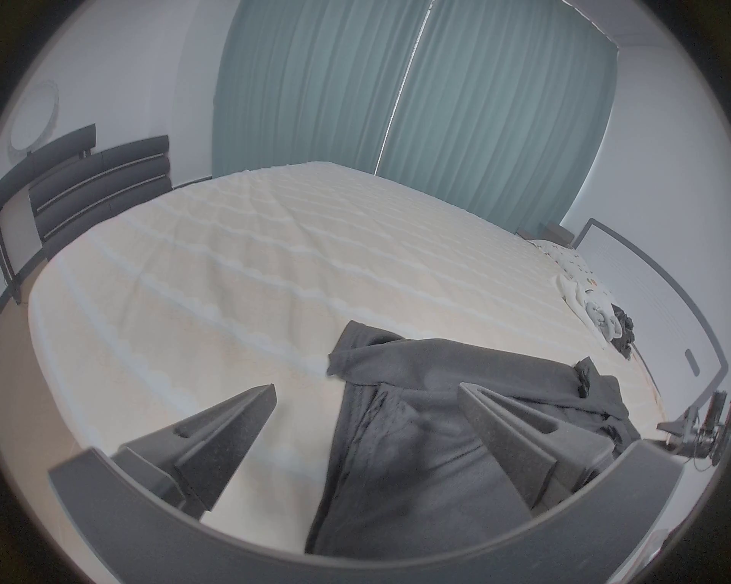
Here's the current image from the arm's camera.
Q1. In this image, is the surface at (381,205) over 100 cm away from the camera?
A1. No

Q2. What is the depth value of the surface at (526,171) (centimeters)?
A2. Approx. 115.2 cm

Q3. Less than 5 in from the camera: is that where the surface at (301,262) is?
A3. No

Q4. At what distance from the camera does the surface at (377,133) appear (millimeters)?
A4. Approx. 1226 mm

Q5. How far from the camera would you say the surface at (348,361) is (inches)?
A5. Approx. 6.1 in

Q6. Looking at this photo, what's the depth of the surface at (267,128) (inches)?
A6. Approx. 50.6 in

